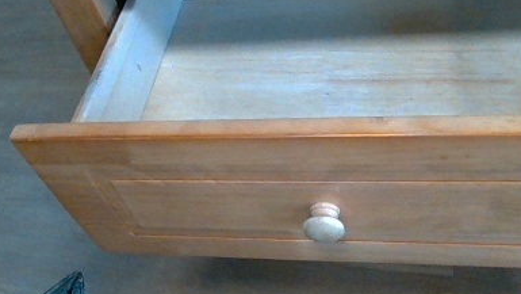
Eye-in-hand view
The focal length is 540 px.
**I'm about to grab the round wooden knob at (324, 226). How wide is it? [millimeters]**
22 millimeters

